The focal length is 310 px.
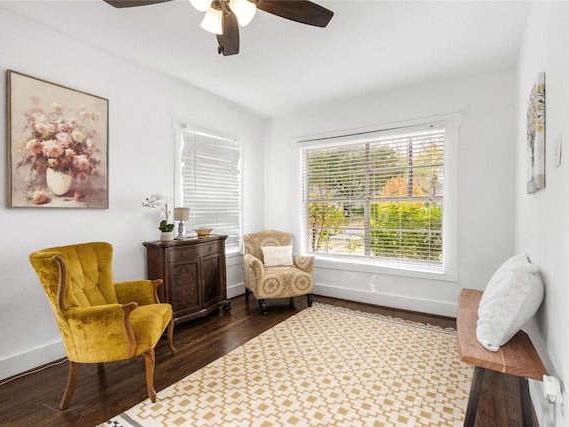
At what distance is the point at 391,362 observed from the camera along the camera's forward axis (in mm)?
2550

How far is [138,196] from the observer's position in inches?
133

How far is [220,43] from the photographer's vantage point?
2.04m

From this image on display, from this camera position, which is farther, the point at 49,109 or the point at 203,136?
the point at 203,136

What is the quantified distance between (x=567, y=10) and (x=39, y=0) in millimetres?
3233

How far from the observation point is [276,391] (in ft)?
7.15

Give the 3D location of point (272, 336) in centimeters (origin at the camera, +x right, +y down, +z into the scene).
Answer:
(-12, 123, 313)

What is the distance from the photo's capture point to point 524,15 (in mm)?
2397

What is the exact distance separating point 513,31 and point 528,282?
90.5 inches

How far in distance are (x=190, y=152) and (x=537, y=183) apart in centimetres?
345

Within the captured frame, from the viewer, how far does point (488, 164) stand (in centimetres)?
339

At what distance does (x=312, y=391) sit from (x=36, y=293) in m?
2.36

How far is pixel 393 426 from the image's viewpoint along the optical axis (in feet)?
5.94

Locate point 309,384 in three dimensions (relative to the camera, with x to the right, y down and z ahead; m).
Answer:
(0.18, 1.24, 2.26)

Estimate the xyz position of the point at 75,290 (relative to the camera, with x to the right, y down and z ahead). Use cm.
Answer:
(-150, 55, 229)

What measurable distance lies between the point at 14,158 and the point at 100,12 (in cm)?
131

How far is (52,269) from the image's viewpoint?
202 centimetres

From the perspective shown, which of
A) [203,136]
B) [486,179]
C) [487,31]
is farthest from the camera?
[203,136]

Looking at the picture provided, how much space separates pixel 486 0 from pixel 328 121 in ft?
8.01

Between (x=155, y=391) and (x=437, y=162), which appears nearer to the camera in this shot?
(x=155, y=391)

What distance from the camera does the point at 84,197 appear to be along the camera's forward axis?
2.90m

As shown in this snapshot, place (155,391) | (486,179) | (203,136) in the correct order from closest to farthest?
(155,391) → (486,179) → (203,136)

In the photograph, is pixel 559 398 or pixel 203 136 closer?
pixel 559 398
